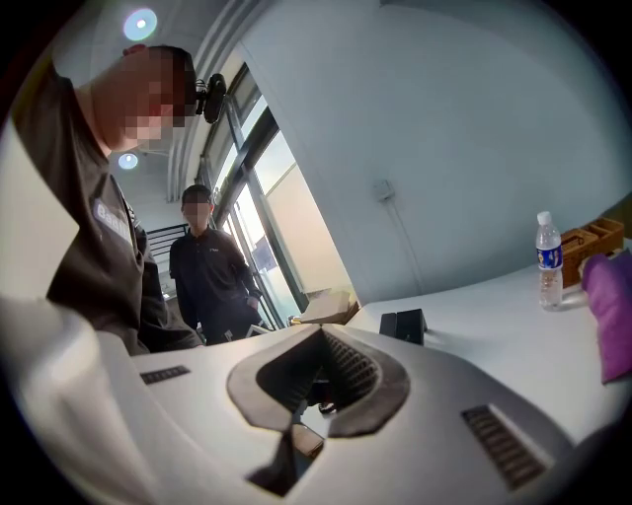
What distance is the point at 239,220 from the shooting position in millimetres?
2083

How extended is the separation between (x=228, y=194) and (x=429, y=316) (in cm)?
257.3

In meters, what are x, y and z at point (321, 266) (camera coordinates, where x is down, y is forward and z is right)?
(0.153, 1.414, 0.032)

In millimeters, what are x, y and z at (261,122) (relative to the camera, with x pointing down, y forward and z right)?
(-1347, 1227, -597)

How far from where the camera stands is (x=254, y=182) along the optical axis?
1.65 metres

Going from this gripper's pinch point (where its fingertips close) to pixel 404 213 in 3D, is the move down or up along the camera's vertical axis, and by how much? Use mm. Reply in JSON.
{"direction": "up", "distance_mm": 220}

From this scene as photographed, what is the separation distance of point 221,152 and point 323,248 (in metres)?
2.82

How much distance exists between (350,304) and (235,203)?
2.19 meters

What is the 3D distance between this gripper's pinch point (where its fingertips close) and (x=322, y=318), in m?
0.69

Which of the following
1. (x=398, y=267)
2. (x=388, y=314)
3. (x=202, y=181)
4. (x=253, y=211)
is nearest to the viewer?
(x=388, y=314)

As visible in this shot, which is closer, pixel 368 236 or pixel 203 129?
pixel 368 236

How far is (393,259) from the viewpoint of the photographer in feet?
2.25

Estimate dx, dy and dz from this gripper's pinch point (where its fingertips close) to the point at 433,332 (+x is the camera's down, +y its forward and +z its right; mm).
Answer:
(181, 224, 334)

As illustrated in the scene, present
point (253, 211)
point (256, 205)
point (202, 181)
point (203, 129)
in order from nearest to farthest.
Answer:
1. point (256, 205)
2. point (253, 211)
3. point (203, 129)
4. point (202, 181)

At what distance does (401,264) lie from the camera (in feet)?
2.18

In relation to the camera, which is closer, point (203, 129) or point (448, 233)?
point (448, 233)

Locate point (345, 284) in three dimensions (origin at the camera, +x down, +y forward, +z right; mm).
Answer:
(302, 1303, 242)

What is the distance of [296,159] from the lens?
0.85 metres

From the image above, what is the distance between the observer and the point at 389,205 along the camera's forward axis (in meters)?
0.64

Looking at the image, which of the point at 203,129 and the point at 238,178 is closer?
the point at 238,178

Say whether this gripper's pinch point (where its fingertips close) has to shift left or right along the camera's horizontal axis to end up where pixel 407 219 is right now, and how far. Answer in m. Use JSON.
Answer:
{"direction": "right", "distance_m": 0.407}

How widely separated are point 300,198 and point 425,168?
1.06 m

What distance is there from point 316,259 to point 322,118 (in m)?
1.12

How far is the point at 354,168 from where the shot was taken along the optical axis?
2.234 ft

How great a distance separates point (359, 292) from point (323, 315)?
24.8 cm

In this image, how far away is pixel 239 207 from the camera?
6.743 ft

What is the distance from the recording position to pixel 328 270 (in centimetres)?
137.6
